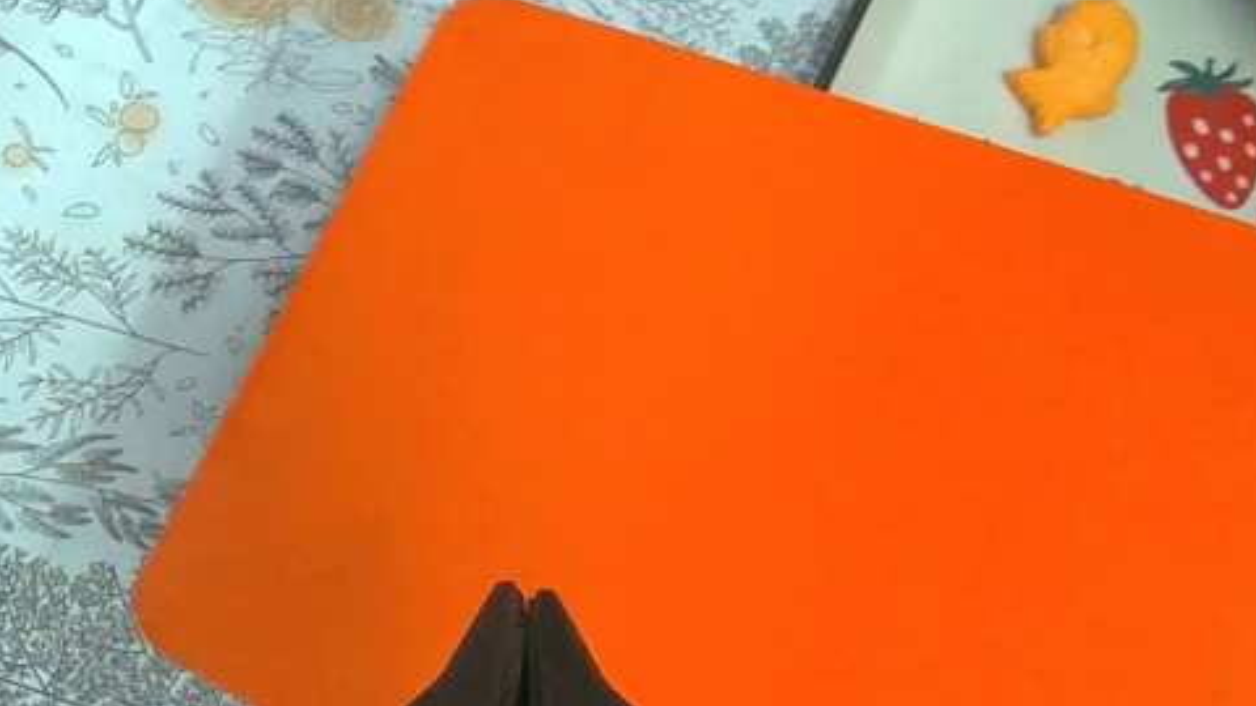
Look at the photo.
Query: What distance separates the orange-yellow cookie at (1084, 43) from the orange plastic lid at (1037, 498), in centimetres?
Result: 29.6 centimetres.
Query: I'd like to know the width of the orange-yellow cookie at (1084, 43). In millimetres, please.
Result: 41 millimetres.
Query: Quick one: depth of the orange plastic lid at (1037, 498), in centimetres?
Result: 23.6 centimetres.
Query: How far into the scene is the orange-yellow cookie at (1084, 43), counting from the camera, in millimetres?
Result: 446 millimetres.
